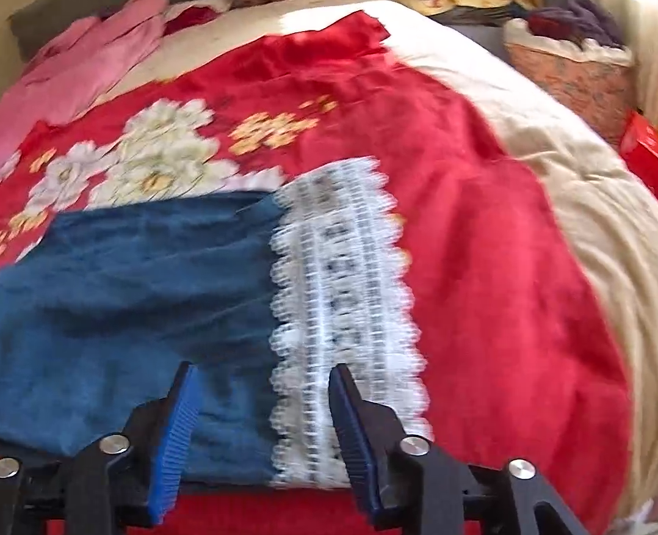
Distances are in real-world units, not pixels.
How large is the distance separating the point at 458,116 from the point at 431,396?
0.27 m

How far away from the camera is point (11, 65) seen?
1.65 meters

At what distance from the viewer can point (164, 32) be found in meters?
1.37

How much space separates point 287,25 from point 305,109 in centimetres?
67.3

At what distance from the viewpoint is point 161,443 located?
7.2 centimetres

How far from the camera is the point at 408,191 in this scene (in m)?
0.26

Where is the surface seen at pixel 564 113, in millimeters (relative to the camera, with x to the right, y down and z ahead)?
(281, -176, 346)

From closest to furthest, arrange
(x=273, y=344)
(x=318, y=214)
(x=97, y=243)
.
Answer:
(x=273, y=344)
(x=318, y=214)
(x=97, y=243)

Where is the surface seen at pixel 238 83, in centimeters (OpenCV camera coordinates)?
(-12.4, -27.4, 49.5)

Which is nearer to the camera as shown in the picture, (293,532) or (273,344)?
(293,532)

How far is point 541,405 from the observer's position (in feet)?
0.51

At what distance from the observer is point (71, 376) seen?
194 mm

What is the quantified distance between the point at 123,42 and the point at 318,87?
111.5 centimetres

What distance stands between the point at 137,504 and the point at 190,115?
0.49 meters

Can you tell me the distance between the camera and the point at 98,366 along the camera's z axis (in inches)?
7.83

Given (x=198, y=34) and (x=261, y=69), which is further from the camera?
(x=198, y=34)

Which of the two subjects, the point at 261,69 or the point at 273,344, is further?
the point at 261,69

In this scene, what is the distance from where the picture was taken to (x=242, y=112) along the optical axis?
43.3cm

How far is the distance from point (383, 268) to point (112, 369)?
17.3cm

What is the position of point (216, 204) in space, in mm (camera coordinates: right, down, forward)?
(-83, -48, 269)

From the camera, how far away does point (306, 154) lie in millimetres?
315

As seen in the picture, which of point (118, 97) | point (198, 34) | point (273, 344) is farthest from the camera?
point (198, 34)

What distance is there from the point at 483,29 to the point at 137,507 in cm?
176.0
